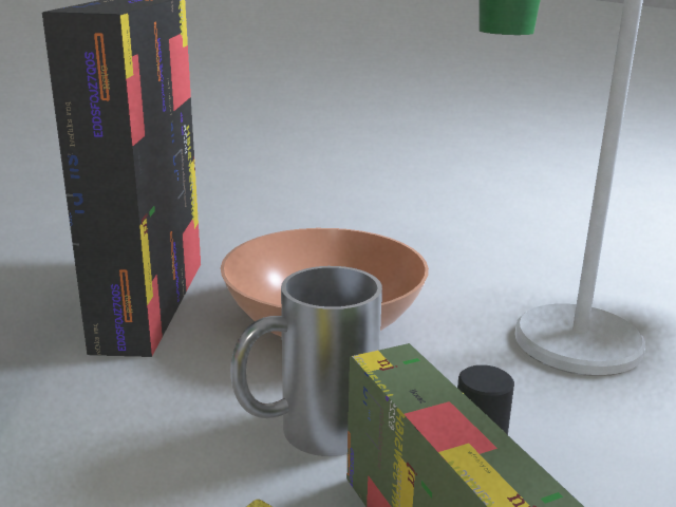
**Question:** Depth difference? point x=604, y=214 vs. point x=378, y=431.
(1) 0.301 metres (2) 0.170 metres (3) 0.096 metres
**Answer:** (2)

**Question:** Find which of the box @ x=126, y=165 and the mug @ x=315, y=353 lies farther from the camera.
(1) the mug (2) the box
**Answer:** (2)

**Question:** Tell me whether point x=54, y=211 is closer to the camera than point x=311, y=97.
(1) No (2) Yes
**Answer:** (2)

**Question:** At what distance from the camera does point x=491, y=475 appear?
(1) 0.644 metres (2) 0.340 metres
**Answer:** (2)

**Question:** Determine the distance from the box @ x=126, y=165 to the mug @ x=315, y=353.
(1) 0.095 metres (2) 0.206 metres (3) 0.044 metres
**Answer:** (2)

